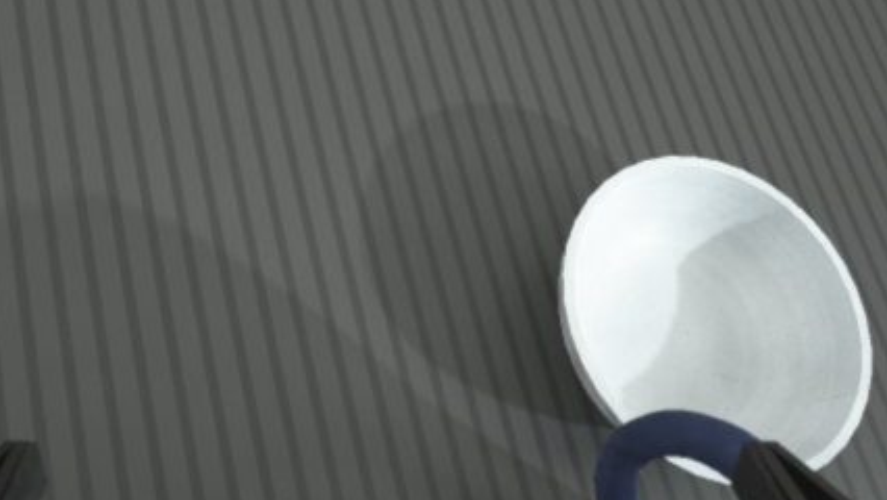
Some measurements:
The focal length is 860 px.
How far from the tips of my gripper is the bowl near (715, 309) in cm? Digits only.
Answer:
18.6
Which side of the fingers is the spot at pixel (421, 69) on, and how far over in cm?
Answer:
1.8 to the right
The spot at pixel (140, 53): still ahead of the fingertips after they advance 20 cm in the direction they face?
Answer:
no
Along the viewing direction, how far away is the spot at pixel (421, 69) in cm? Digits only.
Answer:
27.1
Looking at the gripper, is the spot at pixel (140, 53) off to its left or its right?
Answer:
left
